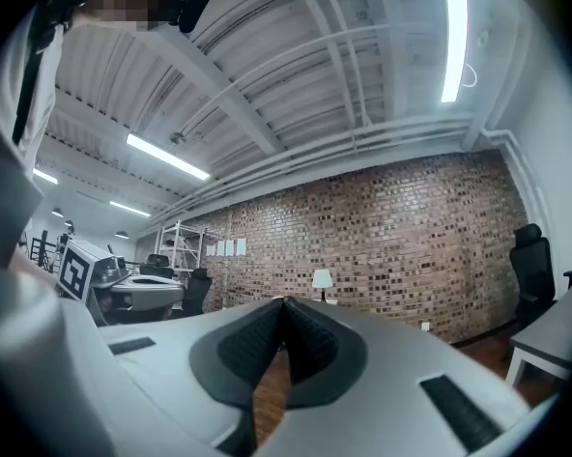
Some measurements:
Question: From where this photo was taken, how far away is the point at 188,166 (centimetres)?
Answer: 154.5 centimetres.

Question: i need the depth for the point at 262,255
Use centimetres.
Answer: 211.4 centimetres.

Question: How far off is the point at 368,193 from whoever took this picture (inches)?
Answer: 62.8 inches.

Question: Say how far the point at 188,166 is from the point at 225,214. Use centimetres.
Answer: 127.7 centimetres.

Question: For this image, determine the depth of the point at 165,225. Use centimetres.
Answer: 419.3 centimetres.

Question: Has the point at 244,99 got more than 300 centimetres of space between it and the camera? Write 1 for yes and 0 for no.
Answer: 0

